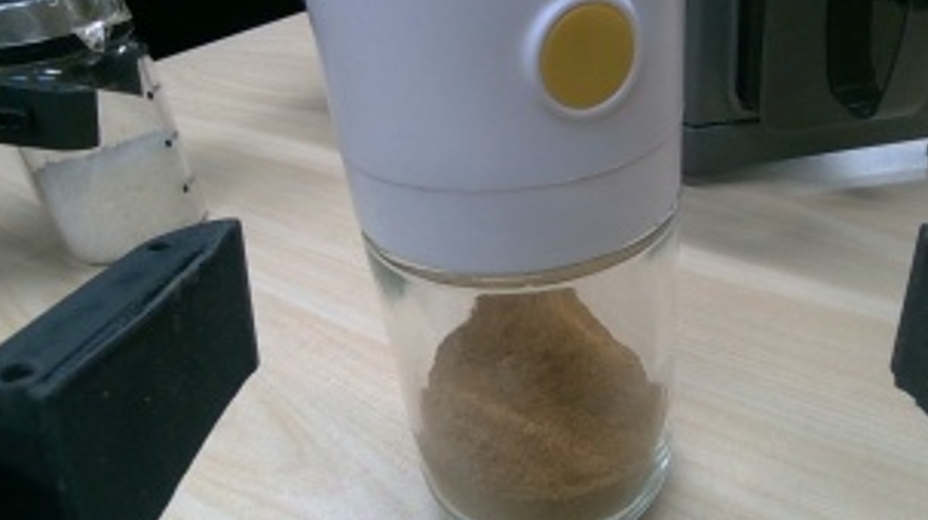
Comparing the round yellow button and the jar at [47, 32], the smaller distance from the camera belongs to the round yellow button.
The estimated width of the round yellow button is 14 millimeters.
